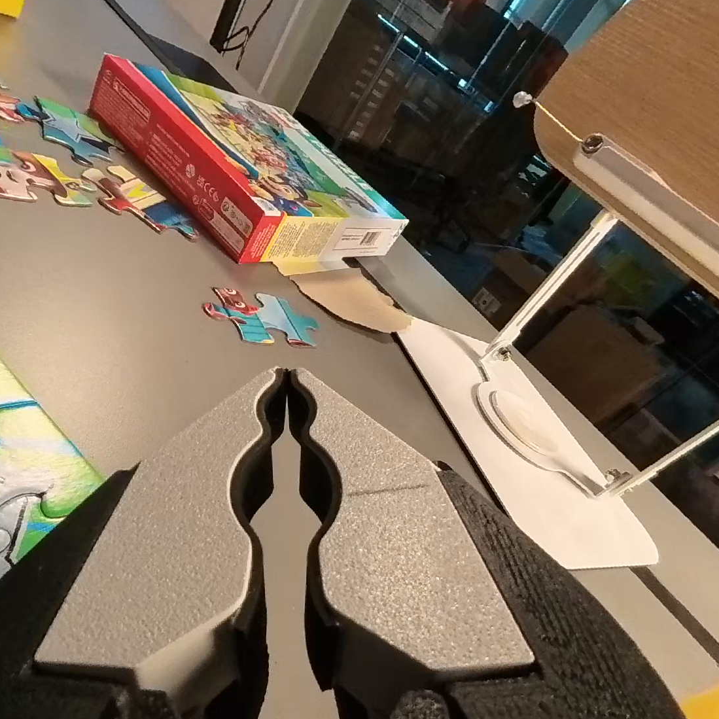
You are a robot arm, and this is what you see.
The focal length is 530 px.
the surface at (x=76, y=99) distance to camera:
39 centimetres
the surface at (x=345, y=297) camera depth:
41 centimetres
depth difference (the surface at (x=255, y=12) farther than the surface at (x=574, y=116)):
296 centimetres
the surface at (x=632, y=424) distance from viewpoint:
325 centimetres
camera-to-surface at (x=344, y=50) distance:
370 centimetres
